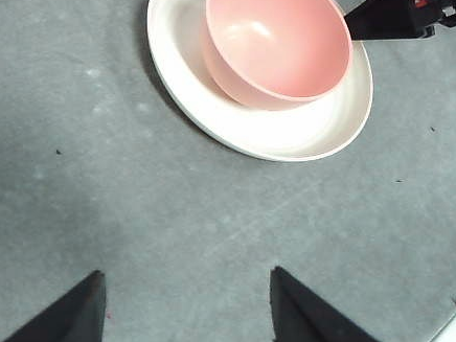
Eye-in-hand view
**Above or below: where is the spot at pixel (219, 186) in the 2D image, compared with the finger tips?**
Above.

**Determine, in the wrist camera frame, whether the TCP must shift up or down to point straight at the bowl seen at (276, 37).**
Up.

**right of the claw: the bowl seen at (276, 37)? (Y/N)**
Y.

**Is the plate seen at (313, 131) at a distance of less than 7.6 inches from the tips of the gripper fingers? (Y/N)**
N.

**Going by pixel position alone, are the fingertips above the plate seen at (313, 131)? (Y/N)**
N.

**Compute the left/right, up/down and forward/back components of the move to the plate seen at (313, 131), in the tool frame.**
4.0 inches to the right, 1.5 inches down and 10.9 inches forward.

